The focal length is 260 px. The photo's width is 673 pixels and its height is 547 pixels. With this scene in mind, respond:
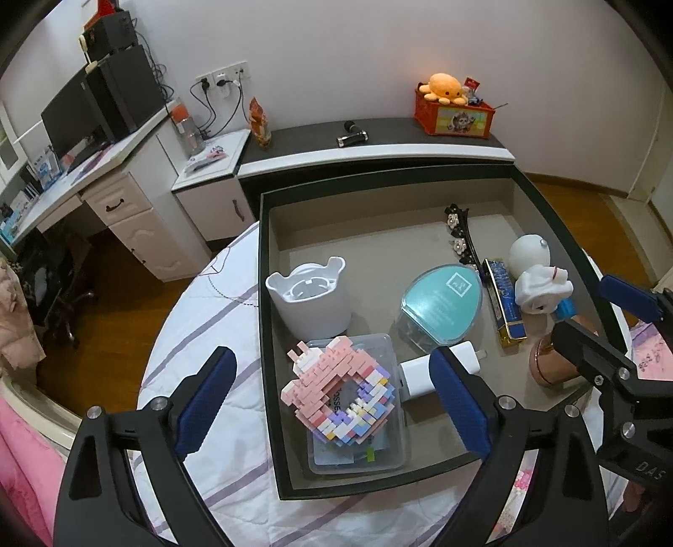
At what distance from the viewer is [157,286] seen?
1.173 meters

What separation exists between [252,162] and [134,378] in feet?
3.710

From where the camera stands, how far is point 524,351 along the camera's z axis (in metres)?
0.169

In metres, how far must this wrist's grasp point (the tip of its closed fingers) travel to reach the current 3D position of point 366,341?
0.041

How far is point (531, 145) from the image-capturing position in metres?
1.106

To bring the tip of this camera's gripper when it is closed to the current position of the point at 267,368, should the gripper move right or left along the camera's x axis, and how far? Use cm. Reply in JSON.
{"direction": "left", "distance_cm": 3.6}

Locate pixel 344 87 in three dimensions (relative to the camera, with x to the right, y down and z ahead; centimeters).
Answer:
(6.3, -84.8, 93.4)

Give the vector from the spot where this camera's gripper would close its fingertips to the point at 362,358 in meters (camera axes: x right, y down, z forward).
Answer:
(0.017, 0.008, 0.001)

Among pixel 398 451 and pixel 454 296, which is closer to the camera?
pixel 398 451

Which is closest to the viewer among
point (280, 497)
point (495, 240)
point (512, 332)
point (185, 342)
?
point (280, 497)

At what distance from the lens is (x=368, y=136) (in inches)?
37.45

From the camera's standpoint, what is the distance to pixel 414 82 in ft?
2.968

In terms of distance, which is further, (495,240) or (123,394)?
(123,394)

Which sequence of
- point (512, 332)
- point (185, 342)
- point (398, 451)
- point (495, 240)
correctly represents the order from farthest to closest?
point (495, 240) > point (185, 342) > point (512, 332) > point (398, 451)

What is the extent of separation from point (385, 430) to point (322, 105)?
4.077 feet

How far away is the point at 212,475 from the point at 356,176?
284 millimetres

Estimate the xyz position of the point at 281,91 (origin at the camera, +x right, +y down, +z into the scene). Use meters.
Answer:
(-0.219, -0.827, 0.928)

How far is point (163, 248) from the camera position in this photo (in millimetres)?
962

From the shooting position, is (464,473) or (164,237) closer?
(464,473)

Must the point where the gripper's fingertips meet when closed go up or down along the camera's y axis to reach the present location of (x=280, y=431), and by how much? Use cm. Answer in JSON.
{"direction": "down", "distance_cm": 5.2}

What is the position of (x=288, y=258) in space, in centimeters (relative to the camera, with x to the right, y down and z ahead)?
(-3.9, -1.7, 24.4)

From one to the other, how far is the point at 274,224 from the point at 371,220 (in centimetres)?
9.6

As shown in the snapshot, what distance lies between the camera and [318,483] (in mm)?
133

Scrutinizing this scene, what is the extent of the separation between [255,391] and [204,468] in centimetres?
8.5

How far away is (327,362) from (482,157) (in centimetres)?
109.7

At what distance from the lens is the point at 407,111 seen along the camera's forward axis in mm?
1037

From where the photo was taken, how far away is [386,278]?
8.79 inches
